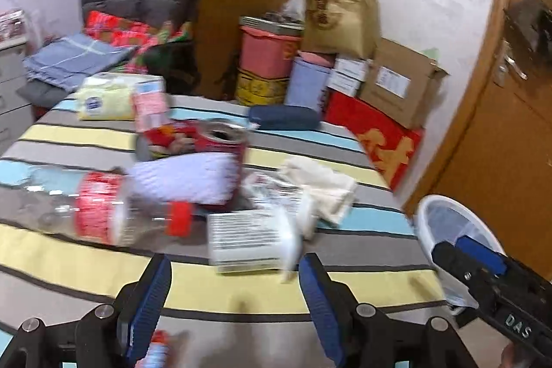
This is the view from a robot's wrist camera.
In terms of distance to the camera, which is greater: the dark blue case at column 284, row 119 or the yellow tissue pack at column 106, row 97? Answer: dark blue case
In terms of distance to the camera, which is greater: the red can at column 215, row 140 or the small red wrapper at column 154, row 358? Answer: red can
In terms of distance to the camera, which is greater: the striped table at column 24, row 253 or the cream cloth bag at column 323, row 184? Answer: cream cloth bag
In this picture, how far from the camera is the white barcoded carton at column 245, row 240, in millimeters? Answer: 191
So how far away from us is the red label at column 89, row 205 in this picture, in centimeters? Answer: 17.6
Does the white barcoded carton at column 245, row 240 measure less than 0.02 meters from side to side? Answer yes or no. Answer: no
